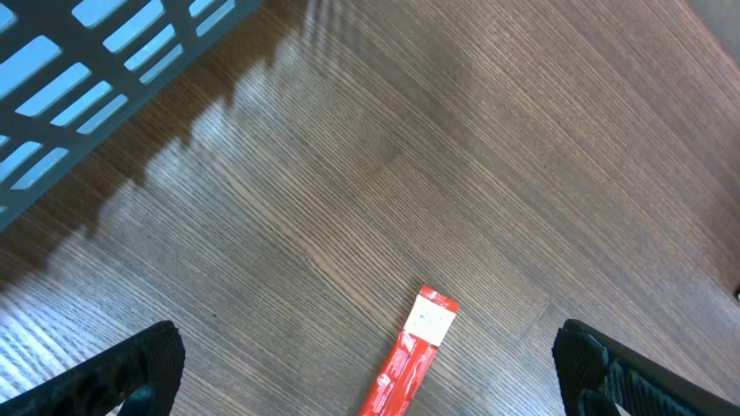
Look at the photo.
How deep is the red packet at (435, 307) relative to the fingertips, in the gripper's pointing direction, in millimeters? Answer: 129 millimeters
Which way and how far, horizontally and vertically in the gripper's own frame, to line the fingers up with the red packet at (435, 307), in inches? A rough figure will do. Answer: right 2 inches, down 4 inches
